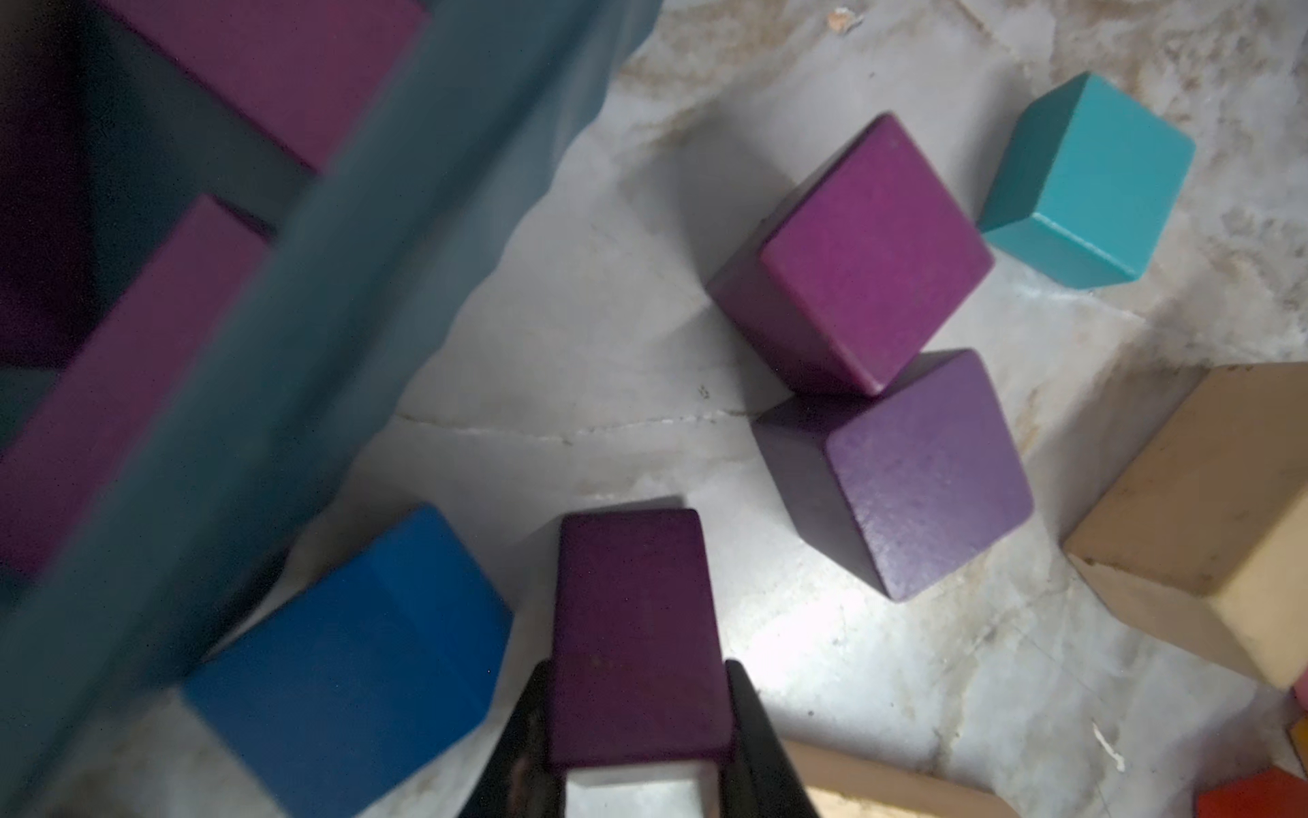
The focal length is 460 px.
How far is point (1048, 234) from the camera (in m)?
0.091
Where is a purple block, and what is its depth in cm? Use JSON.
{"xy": [869, 257], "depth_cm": 7.1}
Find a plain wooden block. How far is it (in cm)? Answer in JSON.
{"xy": [1187, 549], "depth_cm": 9.2}
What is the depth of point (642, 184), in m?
0.089
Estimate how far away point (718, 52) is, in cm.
9.0
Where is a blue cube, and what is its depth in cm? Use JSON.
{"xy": [338, 697], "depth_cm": 6.9}
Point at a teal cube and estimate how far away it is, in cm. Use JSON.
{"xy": [1097, 160], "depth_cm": 9.0}
